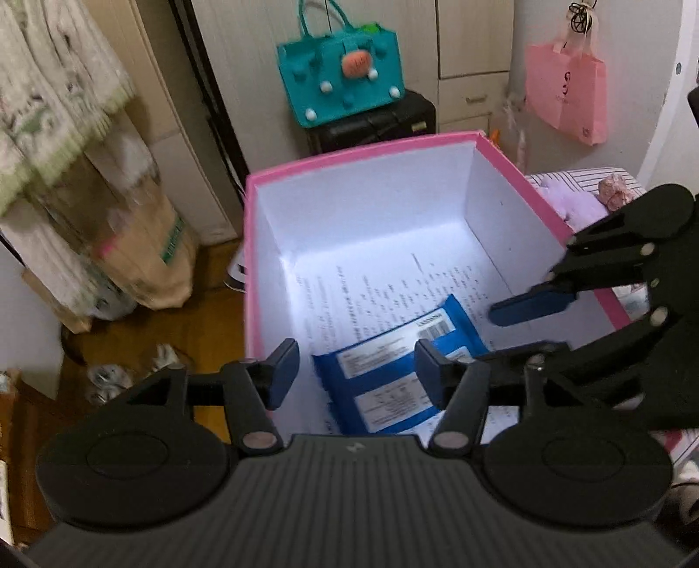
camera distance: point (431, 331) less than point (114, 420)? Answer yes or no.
no
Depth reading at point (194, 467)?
~4.6 cm
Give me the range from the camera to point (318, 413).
~22.1 cm
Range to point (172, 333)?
~104.6 cm
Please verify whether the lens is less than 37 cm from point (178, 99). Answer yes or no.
no
